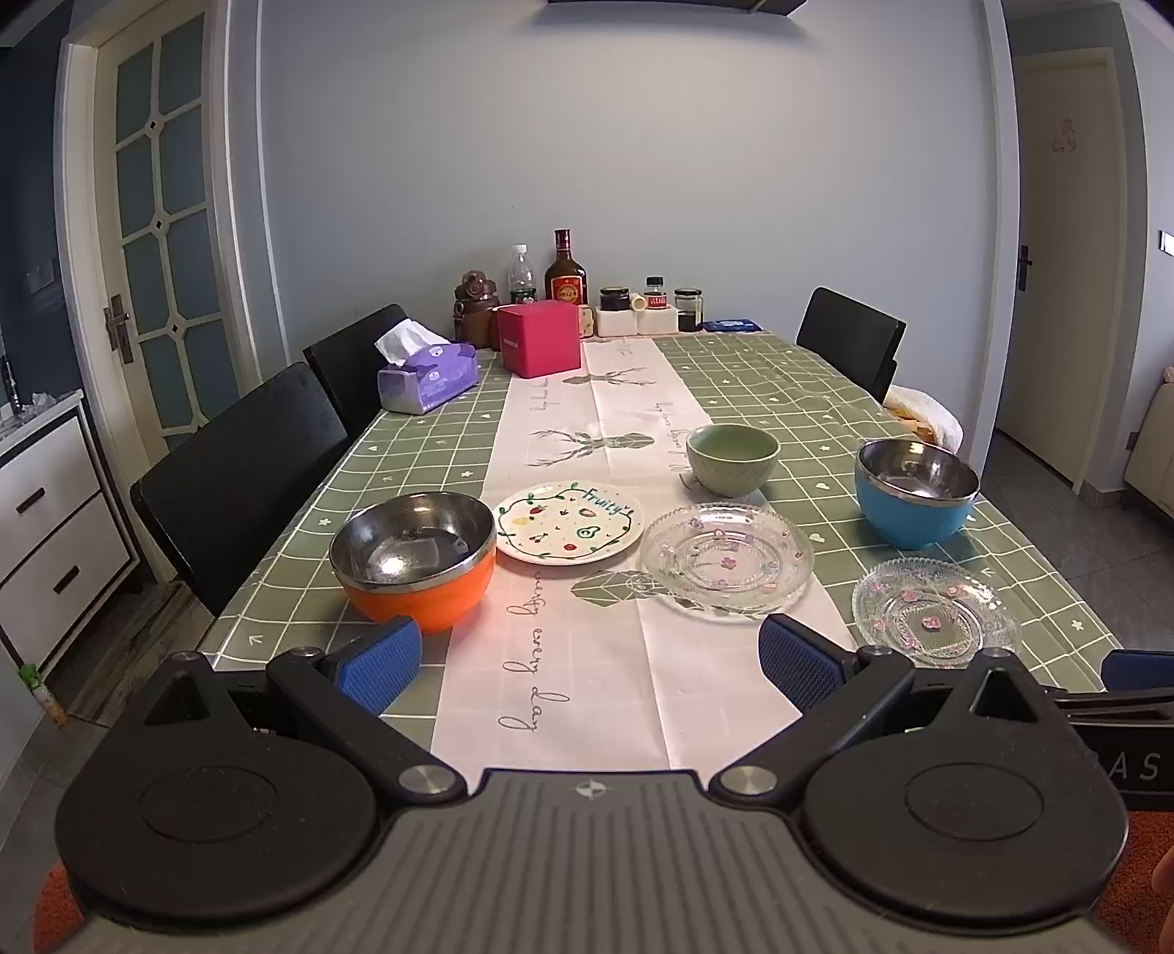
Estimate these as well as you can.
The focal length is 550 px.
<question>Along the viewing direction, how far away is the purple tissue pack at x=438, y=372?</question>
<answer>About 85.0 cm.</answer>
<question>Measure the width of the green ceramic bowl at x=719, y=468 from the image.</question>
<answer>About 8.7 cm.</answer>
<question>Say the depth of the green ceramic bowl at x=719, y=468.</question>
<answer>About 52.6 cm.</answer>
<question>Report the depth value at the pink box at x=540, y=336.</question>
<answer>About 95.2 cm.</answer>
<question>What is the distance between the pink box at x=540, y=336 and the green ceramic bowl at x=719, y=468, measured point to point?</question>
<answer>About 54.0 cm.</answer>
